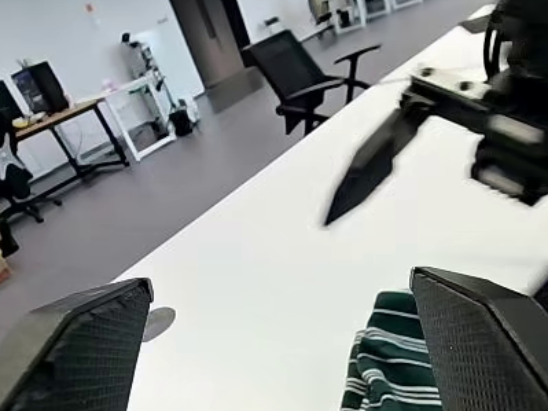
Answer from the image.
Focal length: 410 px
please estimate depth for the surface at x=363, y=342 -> roughly 302 mm
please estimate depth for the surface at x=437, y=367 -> roughly 88 mm
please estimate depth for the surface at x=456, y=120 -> roughly 248 mm
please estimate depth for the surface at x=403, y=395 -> roughly 249 mm
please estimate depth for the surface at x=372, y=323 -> roughly 317 mm
